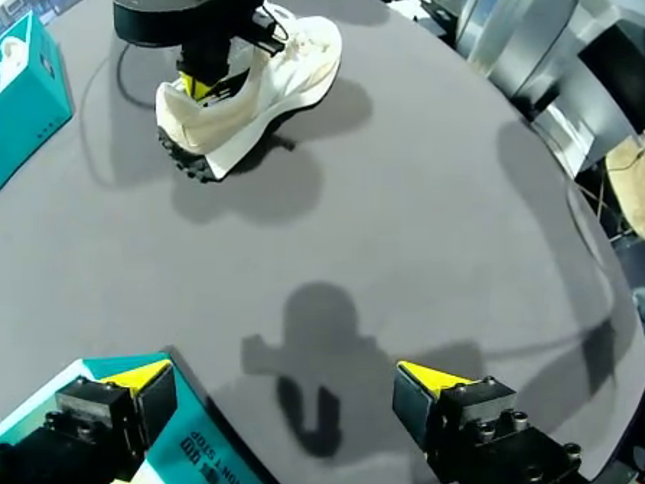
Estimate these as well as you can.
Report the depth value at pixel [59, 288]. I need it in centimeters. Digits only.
26.8
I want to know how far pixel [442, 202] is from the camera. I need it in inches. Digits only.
13.4
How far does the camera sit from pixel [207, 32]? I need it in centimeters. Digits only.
14.3
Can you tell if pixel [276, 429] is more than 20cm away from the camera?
Yes.
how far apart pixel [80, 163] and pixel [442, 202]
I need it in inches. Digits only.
18.9
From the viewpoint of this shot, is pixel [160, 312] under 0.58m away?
Yes.
